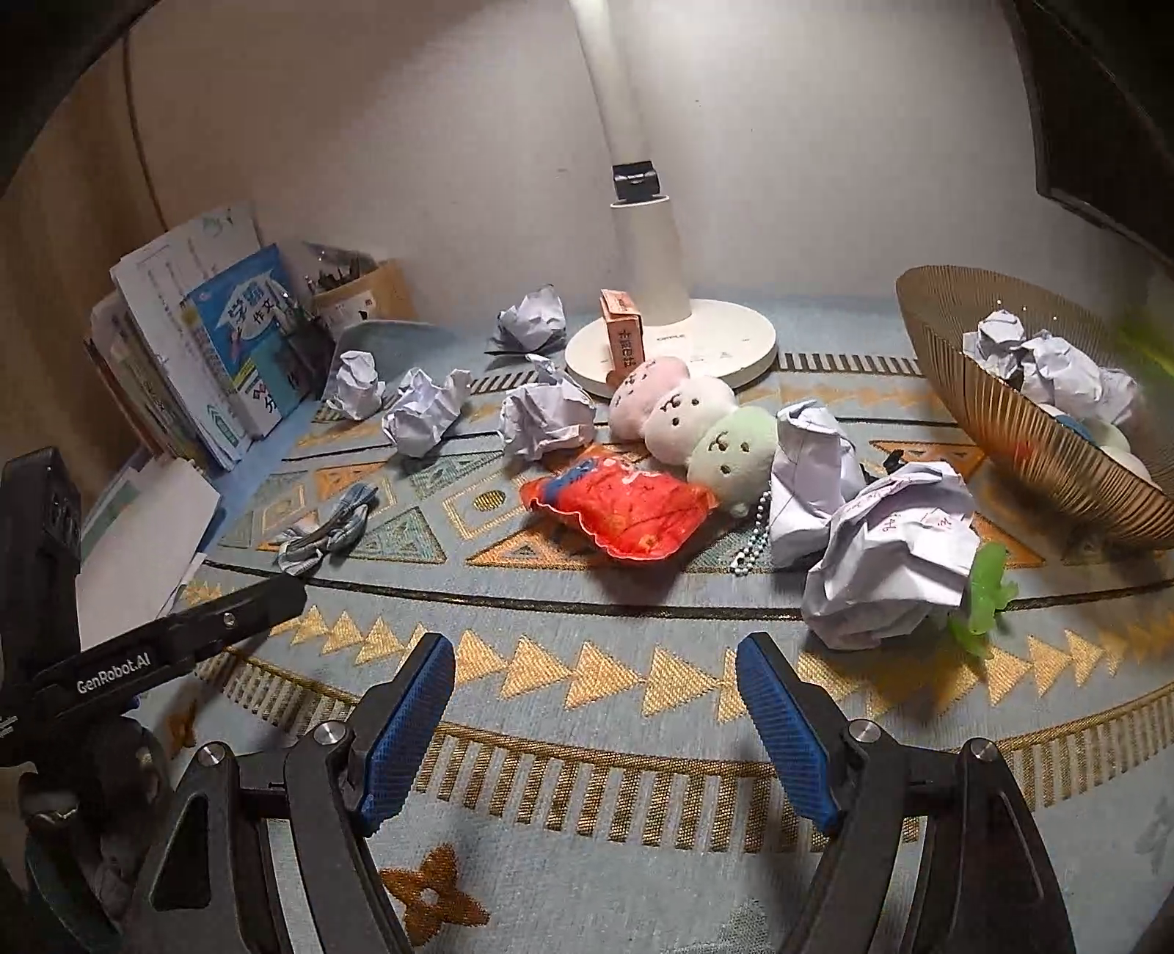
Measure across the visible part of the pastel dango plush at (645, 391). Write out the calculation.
True span ≈ 5.5 cm
Edge pixels: (611, 433), (673, 357)
Apparent span = √((673 − 611)² + (433 − 357)²) = 98 px
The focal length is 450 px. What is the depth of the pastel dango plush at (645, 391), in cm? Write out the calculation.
Depth = focal length × true span ÷ apparent span = 450 × 5.5 ÷ 98 = 25.3 cm
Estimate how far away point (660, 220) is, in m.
0.268
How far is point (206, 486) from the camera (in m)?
0.329
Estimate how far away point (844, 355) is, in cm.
27.9
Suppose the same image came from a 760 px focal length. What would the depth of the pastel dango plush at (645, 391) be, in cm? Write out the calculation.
Depth = focal length × true span ÷ apparent span = 760 × 5.5 ÷ 98 = 42.7 cm
